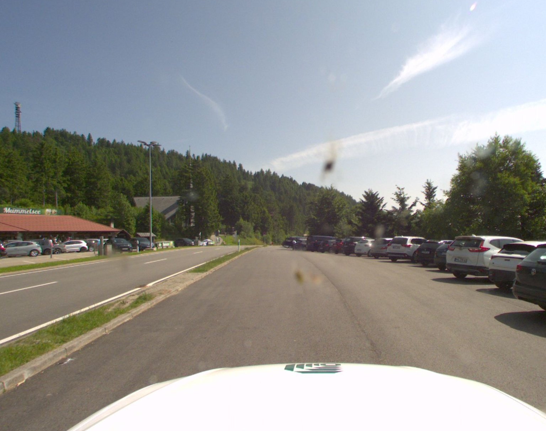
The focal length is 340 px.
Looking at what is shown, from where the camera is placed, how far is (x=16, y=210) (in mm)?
61998

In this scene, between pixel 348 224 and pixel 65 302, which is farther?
pixel 348 224

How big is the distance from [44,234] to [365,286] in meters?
65.9

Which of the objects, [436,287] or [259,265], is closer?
[436,287]

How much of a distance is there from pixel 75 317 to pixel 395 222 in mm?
37748

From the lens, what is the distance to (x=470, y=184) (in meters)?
22.6

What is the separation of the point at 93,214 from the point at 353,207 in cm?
6252

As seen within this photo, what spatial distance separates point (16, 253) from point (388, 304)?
118 feet

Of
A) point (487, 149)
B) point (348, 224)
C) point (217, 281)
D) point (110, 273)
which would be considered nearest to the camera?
point (217, 281)

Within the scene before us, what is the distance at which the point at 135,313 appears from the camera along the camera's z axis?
6741mm

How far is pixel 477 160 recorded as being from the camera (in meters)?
22.9

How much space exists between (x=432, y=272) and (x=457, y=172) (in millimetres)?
16203

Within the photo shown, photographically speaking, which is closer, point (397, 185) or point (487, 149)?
point (487, 149)

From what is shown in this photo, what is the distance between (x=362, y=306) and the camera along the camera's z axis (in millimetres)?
7058

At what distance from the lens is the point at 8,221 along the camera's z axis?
193 feet

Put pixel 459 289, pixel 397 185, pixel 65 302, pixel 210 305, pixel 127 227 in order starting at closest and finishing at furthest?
pixel 210 305
pixel 65 302
pixel 459 289
pixel 397 185
pixel 127 227

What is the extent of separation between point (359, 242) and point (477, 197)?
9544mm

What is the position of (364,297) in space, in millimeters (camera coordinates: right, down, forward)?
(2272, 1987, 8190)

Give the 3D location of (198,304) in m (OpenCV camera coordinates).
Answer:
(-1.60, 1.96, 7.76)

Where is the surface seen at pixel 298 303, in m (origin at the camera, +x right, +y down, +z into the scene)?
(0.60, 1.95, 7.56)

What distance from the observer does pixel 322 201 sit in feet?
165

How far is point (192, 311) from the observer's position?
717cm

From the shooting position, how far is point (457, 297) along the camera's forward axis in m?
8.03
